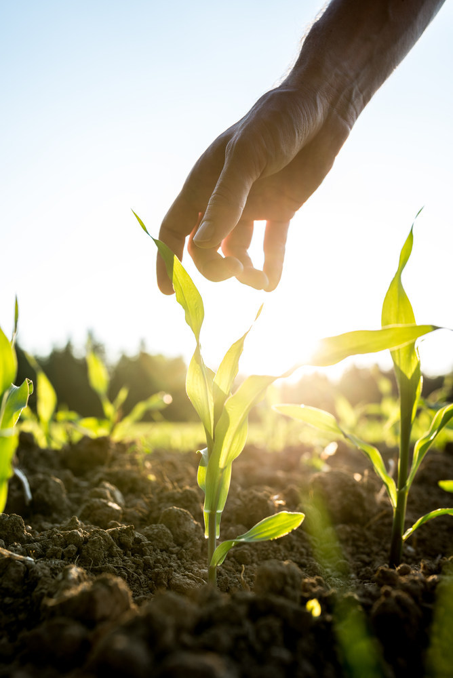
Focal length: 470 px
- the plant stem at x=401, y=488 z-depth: 33.5 centimetres
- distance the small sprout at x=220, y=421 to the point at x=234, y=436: 1.7 centimetres
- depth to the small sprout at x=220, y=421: 28.7 centimetres
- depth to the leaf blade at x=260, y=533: 28.0 centimetres
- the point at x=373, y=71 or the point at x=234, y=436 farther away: the point at x=373, y=71
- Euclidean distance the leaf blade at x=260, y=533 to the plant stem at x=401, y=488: 11.7 centimetres
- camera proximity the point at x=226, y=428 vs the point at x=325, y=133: the point at x=226, y=428
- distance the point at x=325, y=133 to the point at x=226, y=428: 31.1 centimetres
